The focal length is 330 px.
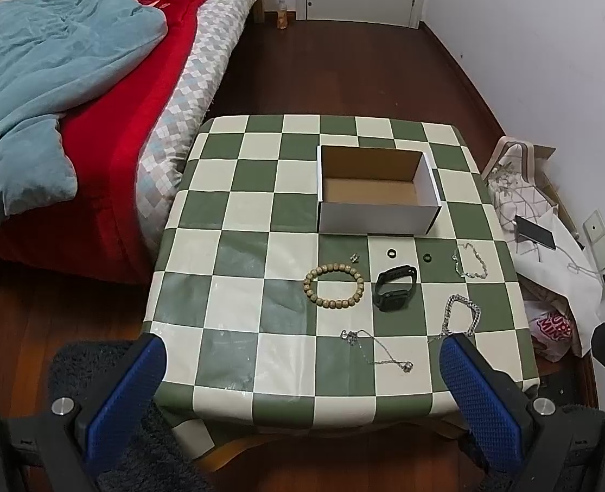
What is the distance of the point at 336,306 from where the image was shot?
0.441m

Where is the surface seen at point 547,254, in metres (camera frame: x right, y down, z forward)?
(0.691, 0.028, 0.754)

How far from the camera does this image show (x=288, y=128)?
0.642 m

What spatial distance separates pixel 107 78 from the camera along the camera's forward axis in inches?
25.16

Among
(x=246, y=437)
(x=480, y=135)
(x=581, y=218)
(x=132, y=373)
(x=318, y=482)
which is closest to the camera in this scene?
(x=132, y=373)

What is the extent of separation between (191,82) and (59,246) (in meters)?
0.522

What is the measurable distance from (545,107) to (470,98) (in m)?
0.653

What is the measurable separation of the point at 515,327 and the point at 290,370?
340 mm

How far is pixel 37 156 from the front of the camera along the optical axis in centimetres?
45.4

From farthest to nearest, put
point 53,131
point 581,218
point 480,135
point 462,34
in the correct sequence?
point 462,34
point 480,135
point 581,218
point 53,131

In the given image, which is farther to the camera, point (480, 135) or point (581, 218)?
point (480, 135)

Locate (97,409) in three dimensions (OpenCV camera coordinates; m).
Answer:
(-0.053, 0.043, 0.066)

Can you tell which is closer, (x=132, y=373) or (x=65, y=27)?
(x=132, y=373)

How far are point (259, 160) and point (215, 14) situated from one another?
857mm

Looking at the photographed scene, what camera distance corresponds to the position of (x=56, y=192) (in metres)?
0.479

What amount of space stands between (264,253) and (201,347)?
0.164 m

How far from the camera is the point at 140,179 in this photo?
55.2 centimetres

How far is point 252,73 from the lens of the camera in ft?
5.193

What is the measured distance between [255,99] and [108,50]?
85.2 cm

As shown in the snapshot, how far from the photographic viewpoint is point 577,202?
816 millimetres

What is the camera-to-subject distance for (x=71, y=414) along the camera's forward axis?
6.2cm

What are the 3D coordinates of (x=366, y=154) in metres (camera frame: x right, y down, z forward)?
(0.105, -0.149, 0.522)

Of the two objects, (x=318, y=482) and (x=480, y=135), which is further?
(x=480, y=135)
